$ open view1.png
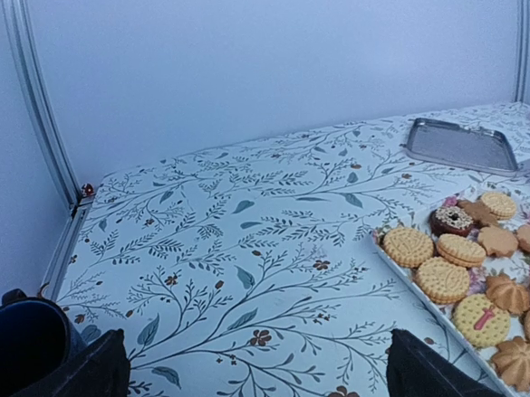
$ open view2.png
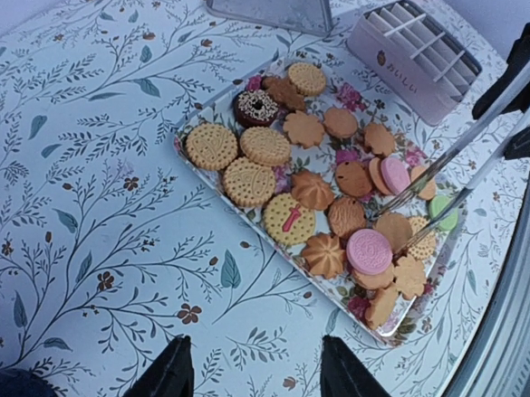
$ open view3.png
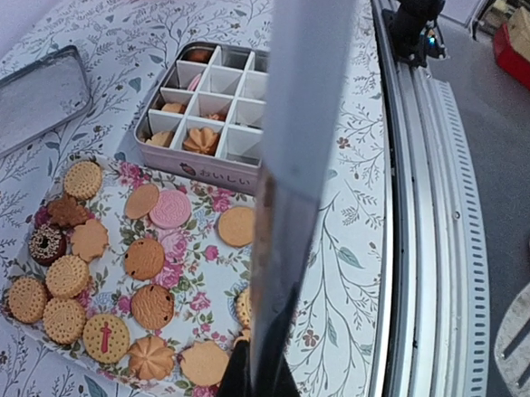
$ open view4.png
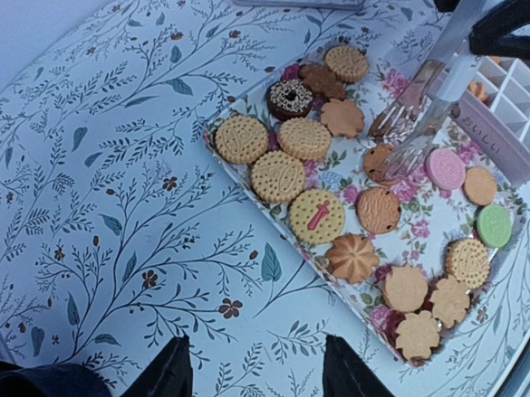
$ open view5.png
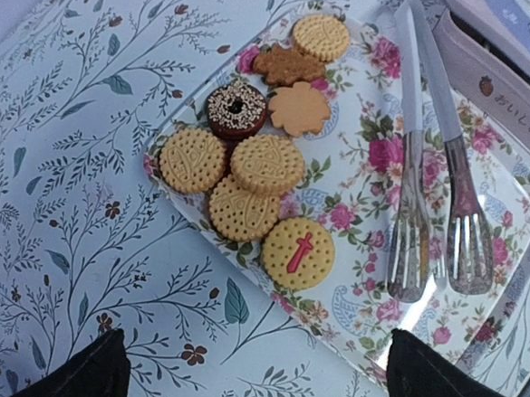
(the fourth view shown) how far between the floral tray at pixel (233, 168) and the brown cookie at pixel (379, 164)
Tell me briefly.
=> Close to 0.133 m.
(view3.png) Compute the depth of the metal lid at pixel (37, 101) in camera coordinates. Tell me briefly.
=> Roughly 0.361 m.
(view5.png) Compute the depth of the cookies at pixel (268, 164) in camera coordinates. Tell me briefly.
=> Close to 0.198 m.
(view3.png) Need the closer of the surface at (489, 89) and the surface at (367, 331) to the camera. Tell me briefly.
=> It looks like the surface at (367, 331) is nearer.
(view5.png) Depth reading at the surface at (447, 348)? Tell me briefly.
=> Its depth is about 0.187 m.
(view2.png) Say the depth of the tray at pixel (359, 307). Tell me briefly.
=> About 0.264 m.
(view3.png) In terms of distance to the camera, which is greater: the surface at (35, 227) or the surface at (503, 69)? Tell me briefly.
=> That would be the surface at (503, 69).
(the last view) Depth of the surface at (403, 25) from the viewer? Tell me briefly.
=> About 0.207 m from the camera.
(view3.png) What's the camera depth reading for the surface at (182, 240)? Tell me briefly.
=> The camera is 0.297 m from the surface at (182, 240).
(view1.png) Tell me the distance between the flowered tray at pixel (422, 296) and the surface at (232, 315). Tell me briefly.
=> About 0.150 m apart.
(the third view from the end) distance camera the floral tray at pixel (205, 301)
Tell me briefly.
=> 0.274 m from the camera.
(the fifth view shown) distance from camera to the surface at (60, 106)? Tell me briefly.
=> The surface at (60, 106) sits about 0.245 m away.
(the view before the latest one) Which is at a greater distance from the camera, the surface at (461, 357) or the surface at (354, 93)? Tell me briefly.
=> Farther: the surface at (354, 93)
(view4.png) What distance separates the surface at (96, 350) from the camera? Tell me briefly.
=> Roughly 0.232 m from the viewpoint.
